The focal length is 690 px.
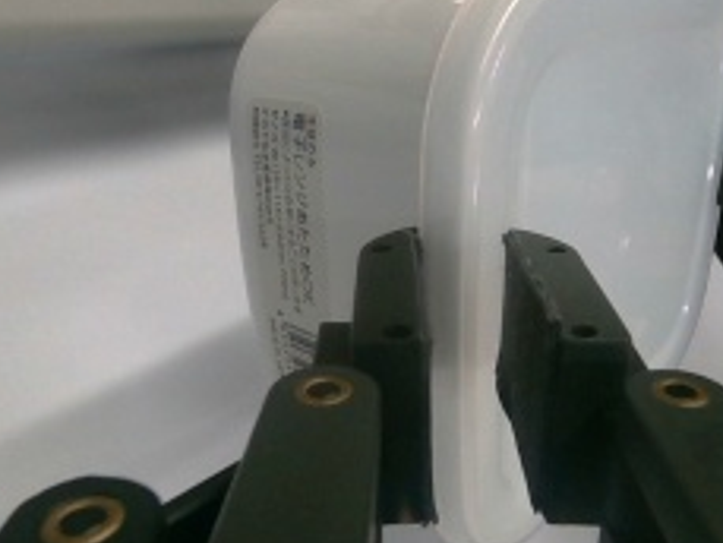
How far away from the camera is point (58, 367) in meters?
0.20

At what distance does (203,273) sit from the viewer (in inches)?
9.77

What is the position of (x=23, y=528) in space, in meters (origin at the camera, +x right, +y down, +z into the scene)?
(-0.029, 0.022, 0.060)

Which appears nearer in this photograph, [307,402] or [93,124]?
[307,402]

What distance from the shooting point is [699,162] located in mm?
177

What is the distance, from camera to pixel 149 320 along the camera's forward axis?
0.23 metres

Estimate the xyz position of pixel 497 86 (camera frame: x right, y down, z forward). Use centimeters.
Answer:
(2.2, -2.9, 10.9)

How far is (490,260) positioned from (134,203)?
0.17 m

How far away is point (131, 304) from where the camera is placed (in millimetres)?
226

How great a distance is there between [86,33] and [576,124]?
0.19 m

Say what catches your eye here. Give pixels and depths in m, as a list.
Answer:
- container (601, 131): 0.156 m

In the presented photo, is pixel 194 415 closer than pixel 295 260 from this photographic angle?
No

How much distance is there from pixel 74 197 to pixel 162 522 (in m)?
0.19

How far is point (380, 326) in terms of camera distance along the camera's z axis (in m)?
0.09

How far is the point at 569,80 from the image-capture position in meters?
0.14

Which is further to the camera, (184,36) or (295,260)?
(184,36)

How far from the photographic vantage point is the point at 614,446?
0.08m

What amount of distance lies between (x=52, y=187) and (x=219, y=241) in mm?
57
